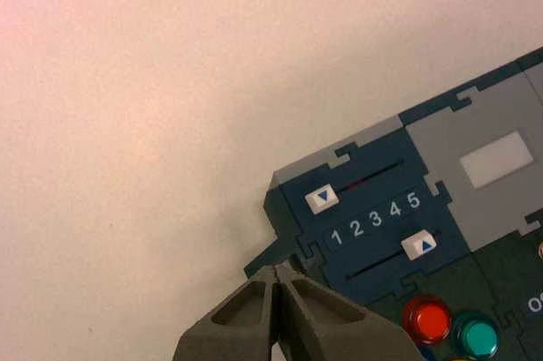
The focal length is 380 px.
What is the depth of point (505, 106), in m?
0.273
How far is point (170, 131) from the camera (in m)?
0.359
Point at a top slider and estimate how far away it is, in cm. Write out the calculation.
Position in the image: (321, 199)
Opposite edges: (308, 206), (335, 192)
Size in the image = √((335 − 308)² + (206 − 192)²) = 30 px
True size ≈ 1.9 cm
Depth = focal length × true size ÷ size in the image = 380 × 1.9 ÷ 30 = 24.1 cm
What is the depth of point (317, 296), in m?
0.106
